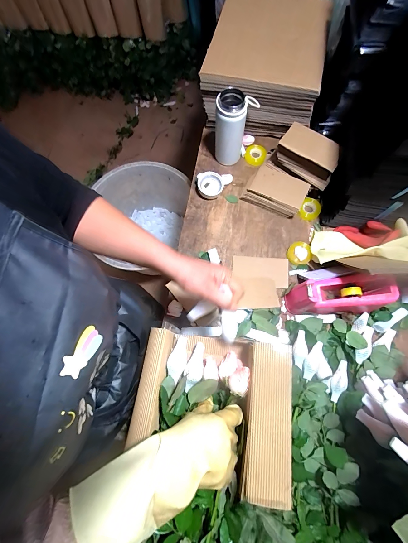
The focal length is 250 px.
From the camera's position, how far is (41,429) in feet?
0.708

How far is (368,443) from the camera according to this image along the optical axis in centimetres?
44.4

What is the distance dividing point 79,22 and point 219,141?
1.800m

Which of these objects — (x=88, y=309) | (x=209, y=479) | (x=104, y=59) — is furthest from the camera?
(x=104, y=59)

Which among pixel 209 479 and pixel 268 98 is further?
pixel 268 98

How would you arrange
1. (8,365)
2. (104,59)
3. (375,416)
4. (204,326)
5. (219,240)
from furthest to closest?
(104,59) → (219,240) → (204,326) → (375,416) → (8,365)

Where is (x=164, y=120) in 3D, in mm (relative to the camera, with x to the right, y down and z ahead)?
(-269, -1066, 1818)

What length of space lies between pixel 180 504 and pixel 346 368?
40.8 centimetres

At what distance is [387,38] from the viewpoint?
0.401 meters

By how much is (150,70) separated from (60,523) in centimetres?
218.5

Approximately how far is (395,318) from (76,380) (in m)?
0.638

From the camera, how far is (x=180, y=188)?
4.364 feet

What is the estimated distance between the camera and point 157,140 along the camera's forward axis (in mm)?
1863

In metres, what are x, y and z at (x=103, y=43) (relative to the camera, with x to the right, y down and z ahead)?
(-0.655, -1.504, 1.728)

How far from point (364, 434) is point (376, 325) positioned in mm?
225

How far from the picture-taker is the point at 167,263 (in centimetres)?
39.1

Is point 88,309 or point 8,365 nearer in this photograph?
point 8,365

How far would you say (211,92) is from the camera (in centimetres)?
62.6

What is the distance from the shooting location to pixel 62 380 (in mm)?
233

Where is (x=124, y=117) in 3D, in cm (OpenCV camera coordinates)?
(-58.1, -115.2, 193.5)

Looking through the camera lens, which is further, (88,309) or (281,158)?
(281,158)

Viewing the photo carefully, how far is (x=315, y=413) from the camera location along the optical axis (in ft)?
1.627

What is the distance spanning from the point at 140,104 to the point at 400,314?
2.104 m
